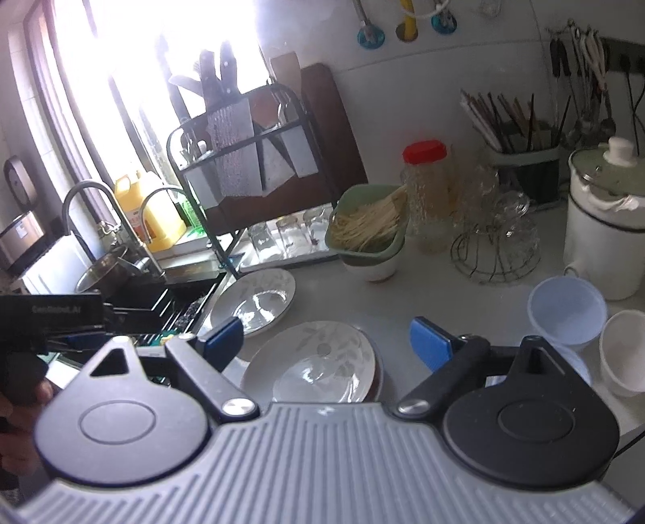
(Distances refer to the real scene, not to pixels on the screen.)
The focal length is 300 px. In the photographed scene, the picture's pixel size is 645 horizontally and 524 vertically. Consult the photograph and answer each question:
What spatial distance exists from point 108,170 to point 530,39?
1448 mm

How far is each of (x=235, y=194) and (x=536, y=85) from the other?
69.9 centimetres

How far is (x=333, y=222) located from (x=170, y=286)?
0.602 metres

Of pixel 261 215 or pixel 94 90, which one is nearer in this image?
pixel 261 215

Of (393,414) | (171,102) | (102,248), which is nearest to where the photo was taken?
(393,414)

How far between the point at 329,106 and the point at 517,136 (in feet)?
1.265

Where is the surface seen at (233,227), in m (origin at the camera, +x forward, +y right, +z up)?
(0.684, -0.225, 0.052)

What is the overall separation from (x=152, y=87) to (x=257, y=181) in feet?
2.024

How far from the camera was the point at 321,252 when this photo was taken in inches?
25.16

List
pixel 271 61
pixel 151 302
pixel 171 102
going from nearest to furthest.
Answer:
pixel 271 61 < pixel 171 102 < pixel 151 302

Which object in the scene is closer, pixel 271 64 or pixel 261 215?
pixel 271 64

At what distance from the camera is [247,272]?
0.689 meters

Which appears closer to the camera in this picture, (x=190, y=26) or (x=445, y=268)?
(x=445, y=268)

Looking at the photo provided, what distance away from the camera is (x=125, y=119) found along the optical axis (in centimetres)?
78.5

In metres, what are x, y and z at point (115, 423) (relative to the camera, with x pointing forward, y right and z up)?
(0.041, -0.043, -0.035)

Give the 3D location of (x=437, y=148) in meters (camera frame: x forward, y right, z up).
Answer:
(0.539, 0.217, 0.200)

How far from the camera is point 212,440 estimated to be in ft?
0.147

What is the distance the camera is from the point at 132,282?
0.915 meters

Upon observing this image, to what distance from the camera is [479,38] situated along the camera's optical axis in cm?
44.3

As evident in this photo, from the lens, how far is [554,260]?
16.08 inches

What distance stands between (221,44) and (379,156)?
40.6cm

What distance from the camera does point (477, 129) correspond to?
0.500 m

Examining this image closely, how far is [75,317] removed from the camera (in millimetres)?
136
